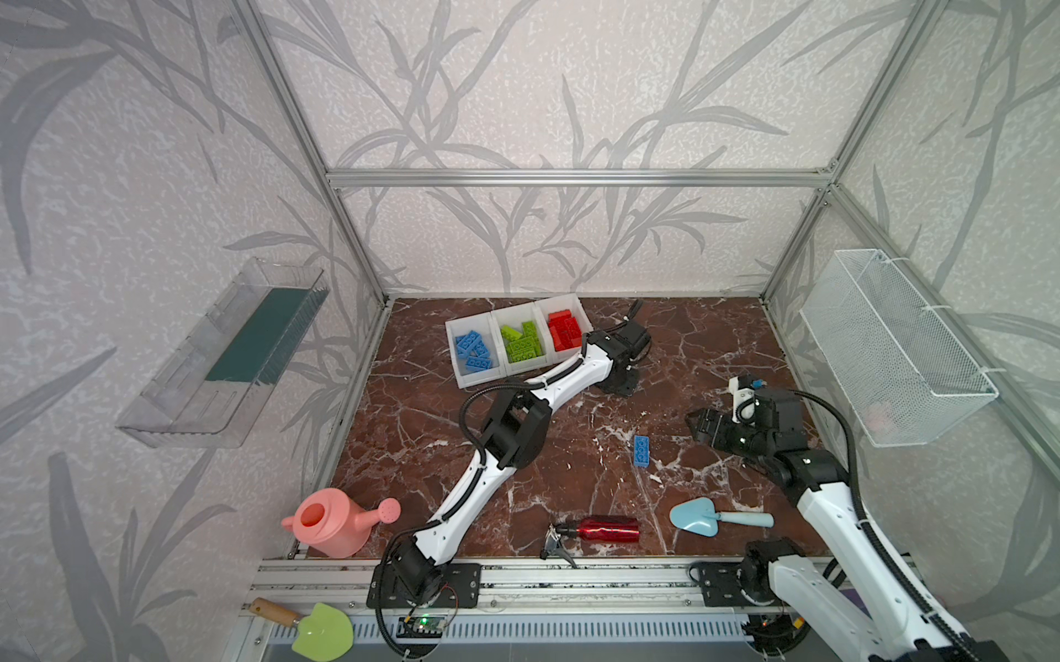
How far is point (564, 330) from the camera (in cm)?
111.2
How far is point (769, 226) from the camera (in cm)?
109.6
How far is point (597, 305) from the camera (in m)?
1.209
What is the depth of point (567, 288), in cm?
125.7
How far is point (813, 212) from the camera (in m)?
1.021
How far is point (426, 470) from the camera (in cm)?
89.8
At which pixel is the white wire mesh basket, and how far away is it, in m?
(890, 376), 0.802 m
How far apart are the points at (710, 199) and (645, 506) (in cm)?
75.8
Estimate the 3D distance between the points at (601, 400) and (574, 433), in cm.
11.0
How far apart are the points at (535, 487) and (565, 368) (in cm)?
33.2
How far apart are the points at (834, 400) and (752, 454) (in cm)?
16.7
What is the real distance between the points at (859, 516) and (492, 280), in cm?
100.4
